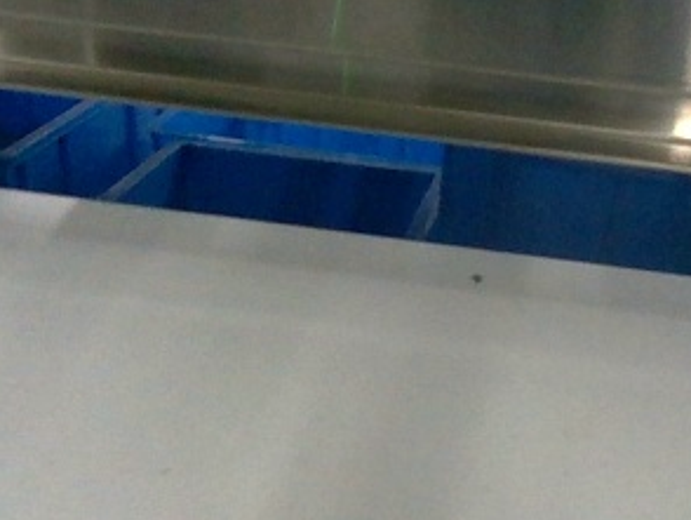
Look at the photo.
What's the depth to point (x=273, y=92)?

~41.7 cm

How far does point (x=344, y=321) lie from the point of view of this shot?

~43.1 cm

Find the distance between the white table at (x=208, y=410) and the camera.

~38.7 cm

